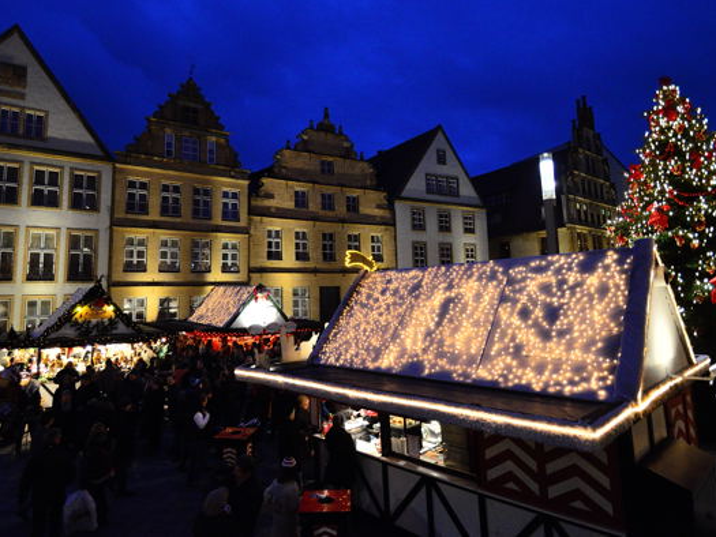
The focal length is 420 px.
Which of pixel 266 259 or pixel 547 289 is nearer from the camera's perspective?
pixel 547 289

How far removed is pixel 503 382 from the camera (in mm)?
5313

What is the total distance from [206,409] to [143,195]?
1670 cm

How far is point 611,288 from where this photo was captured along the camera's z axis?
5375 mm

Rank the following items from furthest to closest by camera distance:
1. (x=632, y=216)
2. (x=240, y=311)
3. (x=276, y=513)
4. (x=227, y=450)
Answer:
1. (x=240, y=311)
2. (x=632, y=216)
3. (x=227, y=450)
4. (x=276, y=513)

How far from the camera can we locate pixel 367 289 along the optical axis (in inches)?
342

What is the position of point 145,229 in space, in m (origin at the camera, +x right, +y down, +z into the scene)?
(-11.08, -2.02, 21.30)

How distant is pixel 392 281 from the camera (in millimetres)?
8350

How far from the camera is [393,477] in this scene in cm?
655

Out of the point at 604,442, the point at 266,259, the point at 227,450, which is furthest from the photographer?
the point at 266,259

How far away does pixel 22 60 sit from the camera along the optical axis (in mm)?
19319

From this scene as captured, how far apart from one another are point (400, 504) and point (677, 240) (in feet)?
31.8

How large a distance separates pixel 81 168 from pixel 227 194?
7236 millimetres

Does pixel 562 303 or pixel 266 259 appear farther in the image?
pixel 266 259

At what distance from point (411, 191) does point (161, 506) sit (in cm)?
2558

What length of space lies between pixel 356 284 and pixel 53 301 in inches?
699

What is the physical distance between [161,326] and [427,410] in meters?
15.2

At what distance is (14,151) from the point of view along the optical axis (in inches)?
734

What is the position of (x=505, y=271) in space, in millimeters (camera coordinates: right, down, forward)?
(2309, 54, 6653)

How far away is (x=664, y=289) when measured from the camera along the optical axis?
6.23 meters

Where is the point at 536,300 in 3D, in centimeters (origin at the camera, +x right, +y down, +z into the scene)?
(249, 45, 592)

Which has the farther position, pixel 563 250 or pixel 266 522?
pixel 563 250

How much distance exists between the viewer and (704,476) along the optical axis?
16.7 ft
